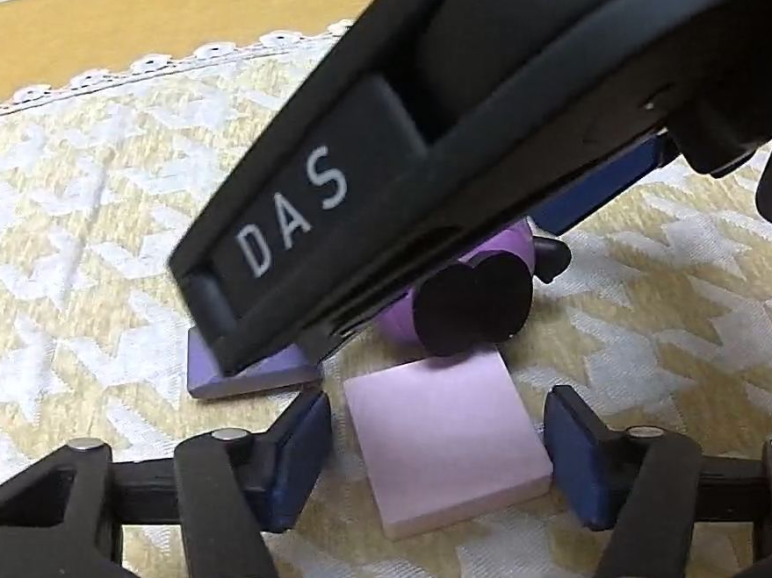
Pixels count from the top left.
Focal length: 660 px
[request] More than 0.9 inches wide: is that true of the pink block @ (x=450, y=447)?
[reply] Yes.
[request] What's the depth to the pink block @ (x=450, y=447)? In inches, please. Round it. Just the number.
[reply] 6
